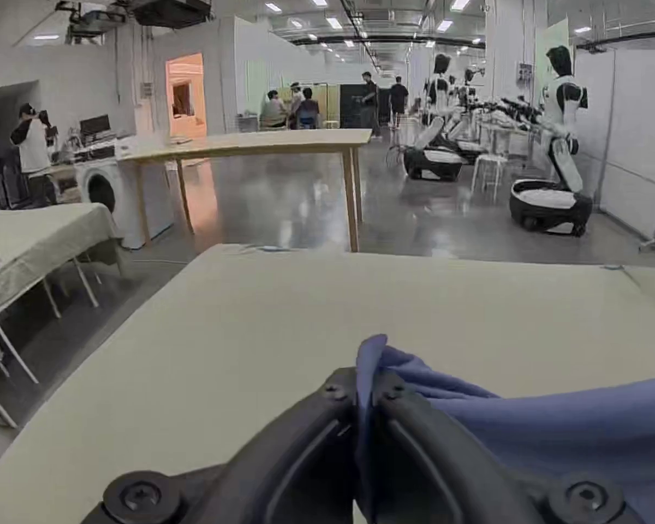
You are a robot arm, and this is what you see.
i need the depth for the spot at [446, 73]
roughly 300.7 cm
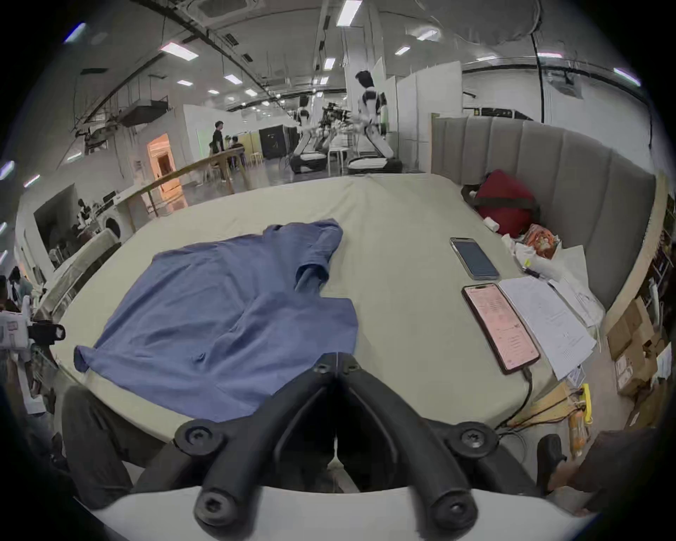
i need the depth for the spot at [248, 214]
roughly 68.1 cm
